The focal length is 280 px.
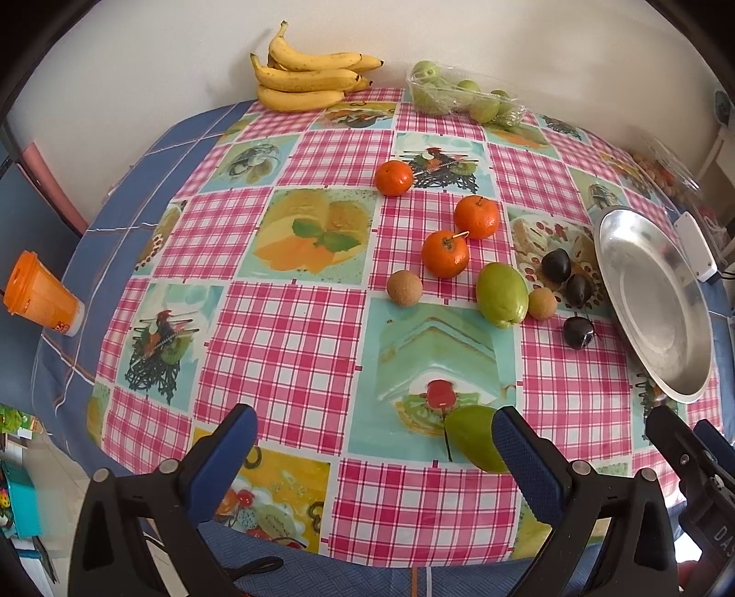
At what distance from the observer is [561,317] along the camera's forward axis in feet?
0.666

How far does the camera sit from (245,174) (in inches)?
11.67

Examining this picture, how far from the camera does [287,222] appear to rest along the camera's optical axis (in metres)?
0.255

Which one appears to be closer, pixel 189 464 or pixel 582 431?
pixel 189 464

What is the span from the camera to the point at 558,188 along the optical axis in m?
0.267

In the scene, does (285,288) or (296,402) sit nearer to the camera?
(296,402)

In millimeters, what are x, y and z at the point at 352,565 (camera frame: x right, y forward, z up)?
(-13, 135, -160)

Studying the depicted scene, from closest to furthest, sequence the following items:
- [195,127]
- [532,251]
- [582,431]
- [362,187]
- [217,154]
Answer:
[582,431], [532,251], [362,187], [217,154], [195,127]

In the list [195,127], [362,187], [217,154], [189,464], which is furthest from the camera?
[195,127]

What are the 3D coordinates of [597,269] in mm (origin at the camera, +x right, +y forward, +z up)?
(234, 221, 56)

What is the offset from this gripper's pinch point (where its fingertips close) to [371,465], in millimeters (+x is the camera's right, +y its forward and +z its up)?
(0, 36, -57)

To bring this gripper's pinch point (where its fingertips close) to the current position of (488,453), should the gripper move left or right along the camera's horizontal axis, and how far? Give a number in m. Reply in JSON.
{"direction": "right", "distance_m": 0.068}

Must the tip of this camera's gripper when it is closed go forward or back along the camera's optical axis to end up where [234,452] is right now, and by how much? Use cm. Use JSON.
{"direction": "back", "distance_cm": 4.8}

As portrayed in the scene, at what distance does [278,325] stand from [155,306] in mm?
151

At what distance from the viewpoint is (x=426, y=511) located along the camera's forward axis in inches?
5.91

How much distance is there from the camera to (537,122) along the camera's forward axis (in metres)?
0.343

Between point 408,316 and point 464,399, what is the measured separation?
74mm

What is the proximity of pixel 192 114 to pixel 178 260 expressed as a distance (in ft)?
1.761

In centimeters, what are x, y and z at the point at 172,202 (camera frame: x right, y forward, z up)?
(-27.5, 29.1, 16.7)

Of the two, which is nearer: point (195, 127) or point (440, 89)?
point (440, 89)

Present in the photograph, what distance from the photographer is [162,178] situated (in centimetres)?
32.8

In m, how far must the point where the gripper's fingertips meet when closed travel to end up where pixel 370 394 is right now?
0.058

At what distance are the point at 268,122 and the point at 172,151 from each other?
0.715 ft

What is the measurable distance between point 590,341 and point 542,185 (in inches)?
8.11

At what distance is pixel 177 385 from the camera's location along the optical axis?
19.3 cm

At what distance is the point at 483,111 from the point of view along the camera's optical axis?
0.300 m

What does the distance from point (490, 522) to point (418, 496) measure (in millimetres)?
56
